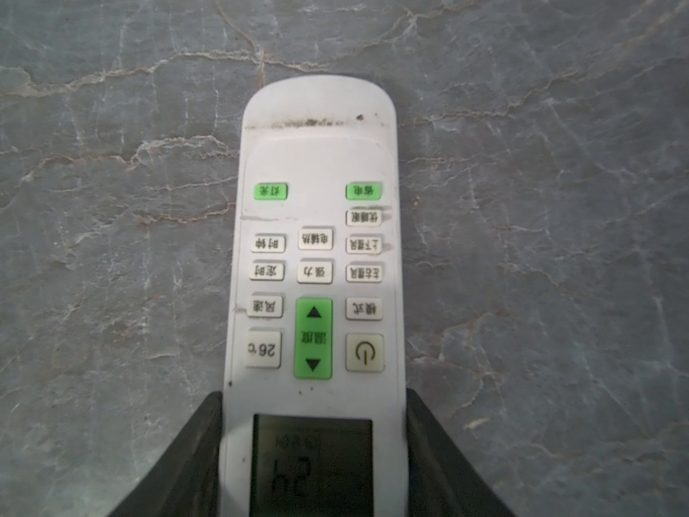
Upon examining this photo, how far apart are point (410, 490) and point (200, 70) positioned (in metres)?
0.17

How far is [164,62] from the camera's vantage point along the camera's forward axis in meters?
0.12

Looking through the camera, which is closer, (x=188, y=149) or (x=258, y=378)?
(x=258, y=378)

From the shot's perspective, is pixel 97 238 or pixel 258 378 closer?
pixel 258 378

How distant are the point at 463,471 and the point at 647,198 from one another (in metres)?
0.12

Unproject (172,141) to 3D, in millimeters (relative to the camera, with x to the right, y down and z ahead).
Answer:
(-74, -47, 114)

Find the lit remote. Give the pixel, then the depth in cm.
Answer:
(315, 250), 9.1 cm

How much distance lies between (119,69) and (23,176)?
2.40 inches

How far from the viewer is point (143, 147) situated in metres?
0.11

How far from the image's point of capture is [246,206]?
93 mm

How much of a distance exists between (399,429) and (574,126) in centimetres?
12.6

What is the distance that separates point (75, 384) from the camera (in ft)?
0.32

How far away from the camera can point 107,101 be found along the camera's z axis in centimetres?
11.6

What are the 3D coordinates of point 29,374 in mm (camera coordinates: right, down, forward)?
(-118, 41, 98)

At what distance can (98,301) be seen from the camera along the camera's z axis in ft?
0.34

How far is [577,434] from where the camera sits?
10.6 centimetres

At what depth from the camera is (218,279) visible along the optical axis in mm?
107

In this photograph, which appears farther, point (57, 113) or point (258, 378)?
point (57, 113)
